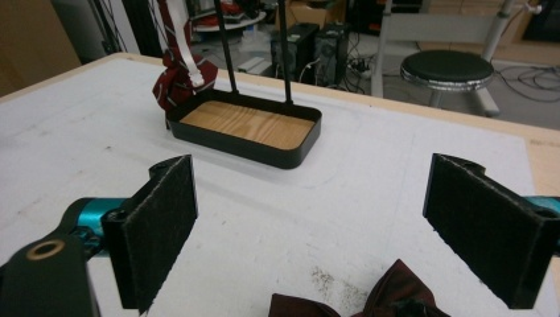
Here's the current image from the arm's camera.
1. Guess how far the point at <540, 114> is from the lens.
Close to 1.600 metres.
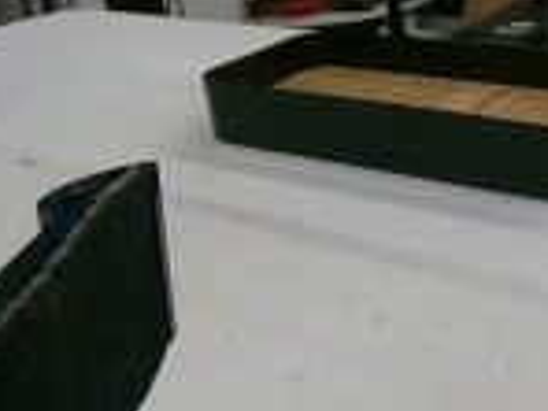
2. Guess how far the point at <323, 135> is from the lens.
Close to 0.346 metres.
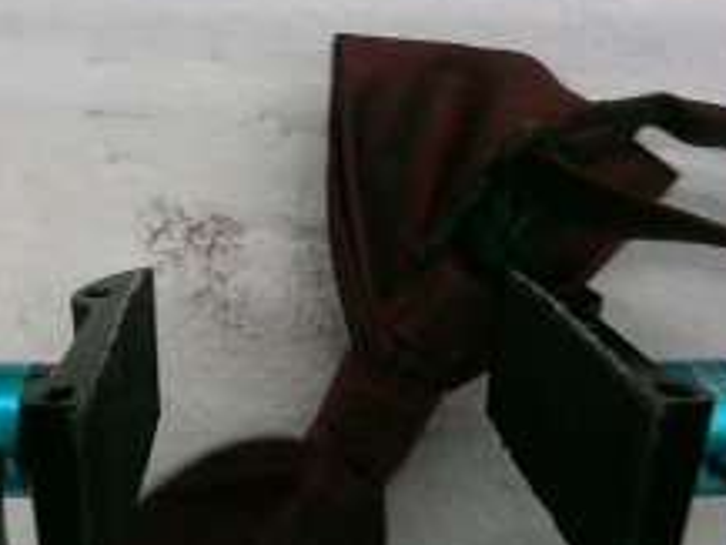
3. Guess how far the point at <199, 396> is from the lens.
Close to 0.127 metres.
